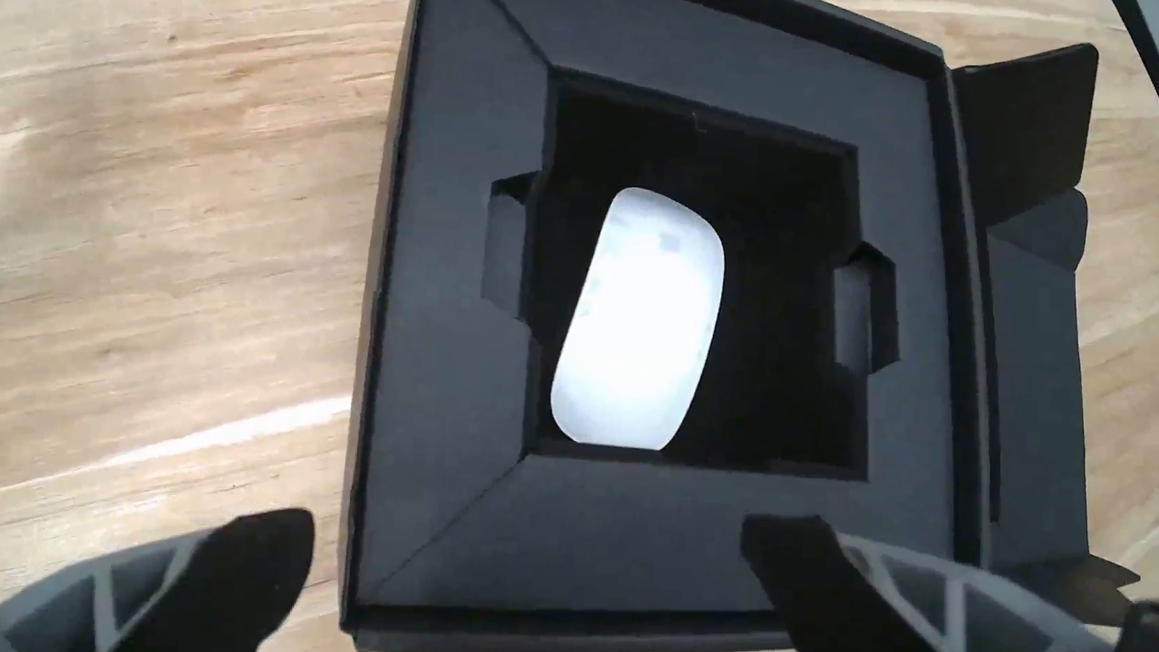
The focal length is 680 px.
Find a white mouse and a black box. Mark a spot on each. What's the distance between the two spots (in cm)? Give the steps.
White mouse: pixel (650, 299), depth ≈ 26.5 cm
Black box: pixel (576, 63), depth ≈ 21.5 cm
Difference across the image ≈ 8.0 cm
Depth difference = 26.5 − 21.5 = 5.0 cm
Straight-line distance = √(difference across the image² + depth difference²) = √(8.0² + 5.0²) = 9.4 cm
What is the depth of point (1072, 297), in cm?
47.5
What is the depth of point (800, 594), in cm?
9.4
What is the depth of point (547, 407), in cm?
25.8
